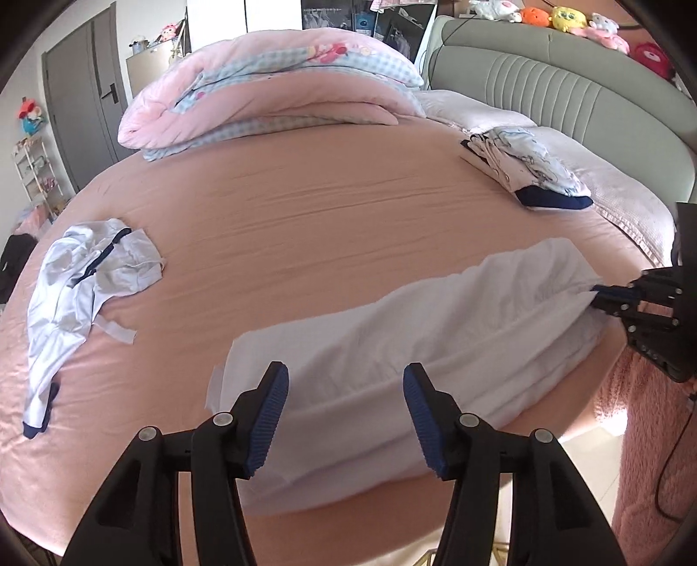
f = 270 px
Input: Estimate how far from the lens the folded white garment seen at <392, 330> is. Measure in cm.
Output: It's about 19.5 centimetres away.
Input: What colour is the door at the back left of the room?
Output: Grey
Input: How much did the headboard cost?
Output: The photo can't tell us what the headboard cost.
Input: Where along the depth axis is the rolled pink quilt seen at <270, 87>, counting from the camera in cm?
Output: It's roughly 52.7 centimetres from the lens.
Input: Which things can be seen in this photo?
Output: A bed with a headboard, a bulky folded quilt, pillows, clothes, soft toys, a door, a small shelf rack and black robot grippers.
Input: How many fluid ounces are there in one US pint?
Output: 16 fluid ounces
